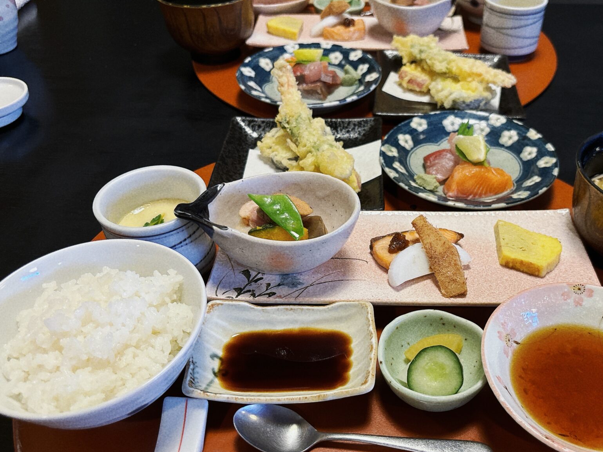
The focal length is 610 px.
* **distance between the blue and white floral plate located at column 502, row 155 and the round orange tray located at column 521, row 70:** 18.7 cm
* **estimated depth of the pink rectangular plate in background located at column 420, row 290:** 36.6 cm
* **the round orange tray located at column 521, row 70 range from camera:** 63.7 cm
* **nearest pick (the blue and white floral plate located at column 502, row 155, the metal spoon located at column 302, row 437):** the metal spoon
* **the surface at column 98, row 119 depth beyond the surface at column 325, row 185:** 18.2 cm
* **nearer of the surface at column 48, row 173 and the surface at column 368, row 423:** the surface at column 368, row 423
